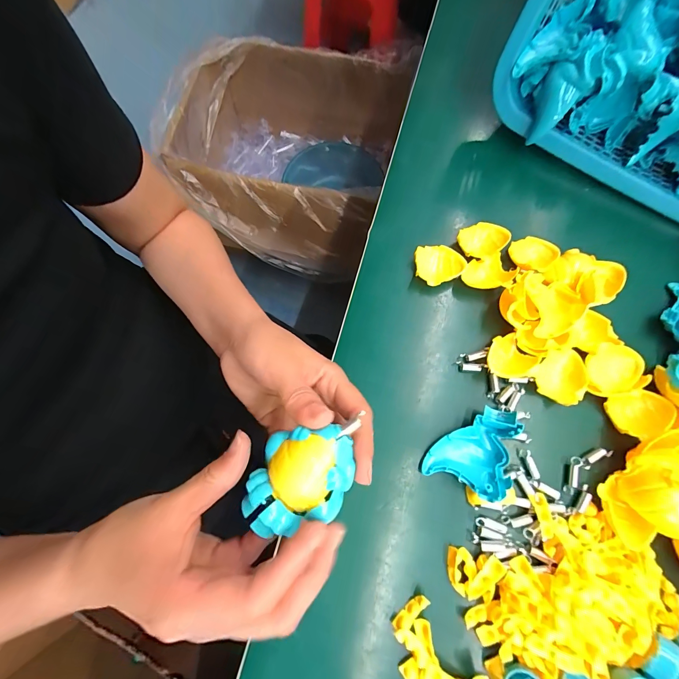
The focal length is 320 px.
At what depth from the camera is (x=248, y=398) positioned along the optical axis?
233 millimetres

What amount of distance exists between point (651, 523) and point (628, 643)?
7.8cm

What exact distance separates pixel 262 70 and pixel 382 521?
1208 millimetres

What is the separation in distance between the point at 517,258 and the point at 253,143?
1049 millimetres

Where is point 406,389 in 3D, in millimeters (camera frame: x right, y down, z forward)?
(57, 43, 272)

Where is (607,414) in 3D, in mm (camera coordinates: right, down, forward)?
(220, 62, 260)

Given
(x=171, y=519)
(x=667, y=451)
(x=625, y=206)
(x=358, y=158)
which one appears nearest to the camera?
(x=171, y=519)

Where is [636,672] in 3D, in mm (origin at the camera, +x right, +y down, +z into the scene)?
(189, 212, 202)

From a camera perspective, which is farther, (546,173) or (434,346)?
(546,173)

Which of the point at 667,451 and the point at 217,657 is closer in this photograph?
the point at 667,451

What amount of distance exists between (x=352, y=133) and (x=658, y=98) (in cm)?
92.0

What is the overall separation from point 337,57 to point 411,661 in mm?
1117

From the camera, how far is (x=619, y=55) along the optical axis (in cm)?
27.7

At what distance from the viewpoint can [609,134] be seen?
0.327 m

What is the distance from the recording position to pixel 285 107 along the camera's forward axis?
3.460 feet

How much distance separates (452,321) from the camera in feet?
0.944

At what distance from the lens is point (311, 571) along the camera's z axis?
157mm

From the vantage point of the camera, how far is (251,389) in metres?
0.232

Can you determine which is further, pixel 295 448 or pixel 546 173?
pixel 546 173

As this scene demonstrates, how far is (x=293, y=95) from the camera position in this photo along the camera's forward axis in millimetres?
991

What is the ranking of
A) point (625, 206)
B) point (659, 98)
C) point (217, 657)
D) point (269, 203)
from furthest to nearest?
point (269, 203), point (217, 657), point (625, 206), point (659, 98)

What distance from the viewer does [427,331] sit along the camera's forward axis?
11.10 inches

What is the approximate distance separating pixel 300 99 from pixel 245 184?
0.498 meters
